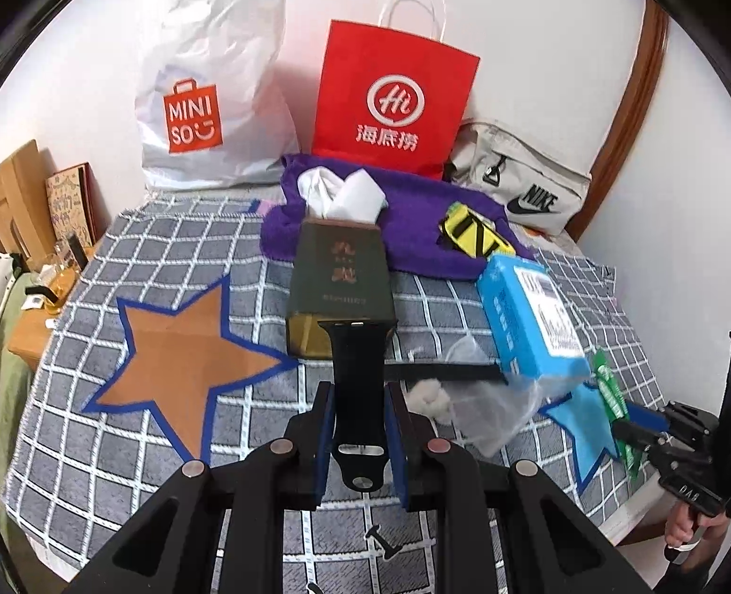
Work out how far the Nike pouch at (519, 187) is from the camera's viewpoint.
Approximately 18.1 in.
Which is the closer of the two, the blue tissue pack at (528, 315) or the black strap at (361, 391)?
The black strap.
Compare the depth of the crumpled tissue at (431, 400) and the red bag at (391, 98); which is closer to the camera?
The crumpled tissue.
Compute the depth of the Miniso bag at (197, 107) in camera coordinates.
Approximately 10.1 in.
distance from camera to the point at (310, 420)?
Approximately 3.6 in.
Where along the depth axis is the dark tin at (339, 282), counting from the camera?
Approximately 8.5 in.
Which one is closer to the lens, the purple towel at (410, 225) or the point at (435, 492), in this image?
The point at (435, 492).
